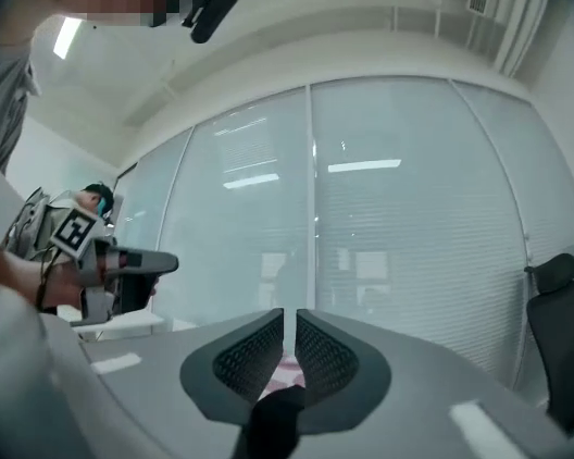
Q: The spot at pixel (x=266, y=114) and the spot at pixel (x=290, y=146): which one is nearer to the camera?
A: The spot at pixel (x=290, y=146)
Q: What's the distance between the spot at pixel (x=216, y=292) and the spot at pixel (x=290, y=146)? Answer in mm.
A: 858 millimeters
Q: Say whether the spot at pixel (x=173, y=210) is located less than 400 millimeters from the camera that shot this.
A: No
Q: Estimate the real-world distance between the spot at pixel (x=173, y=210) and the spot at pixel (x=288, y=297). Answer in mm.
A: 997 millimeters
Q: Depth difference? the spot at pixel (x=141, y=242) vs. the spot at pixel (x=288, y=297). Answer in mm.
A: 467 millimeters
Q: What's farther from the viewpoint: the spot at pixel (x=181, y=133) or the spot at pixel (x=216, y=292)?
A: The spot at pixel (x=181, y=133)
Q: Estimate the true distance between the spot at pixel (x=181, y=133) and the spot at pixel (x=266, y=114). Answer in mm.
A: 1020 millimeters
